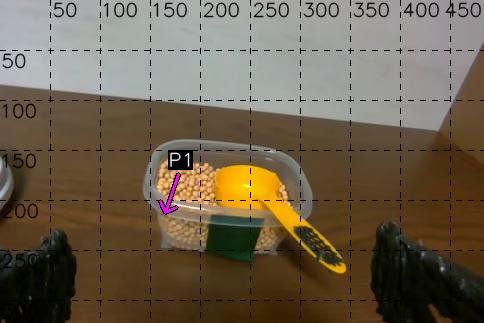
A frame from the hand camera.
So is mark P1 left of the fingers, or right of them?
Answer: left
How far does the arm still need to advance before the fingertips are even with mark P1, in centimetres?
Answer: 14
